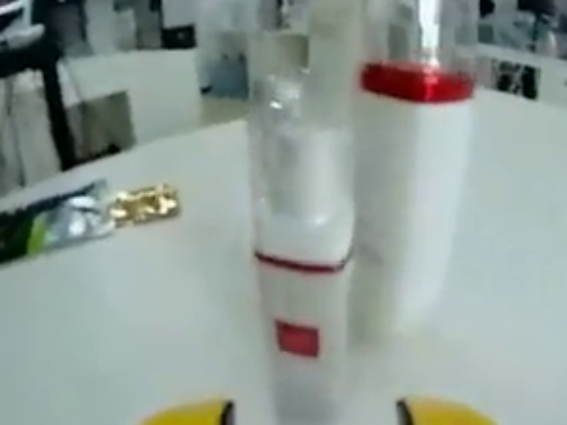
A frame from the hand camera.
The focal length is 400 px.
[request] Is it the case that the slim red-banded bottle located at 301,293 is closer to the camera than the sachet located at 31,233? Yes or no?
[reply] Yes
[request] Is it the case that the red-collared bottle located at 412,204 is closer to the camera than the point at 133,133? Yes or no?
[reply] Yes
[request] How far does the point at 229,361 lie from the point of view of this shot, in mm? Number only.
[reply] 183
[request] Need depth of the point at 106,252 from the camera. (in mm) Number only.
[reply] 277
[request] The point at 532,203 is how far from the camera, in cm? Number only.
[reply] 31.2
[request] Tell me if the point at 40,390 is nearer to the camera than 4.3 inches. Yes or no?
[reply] No
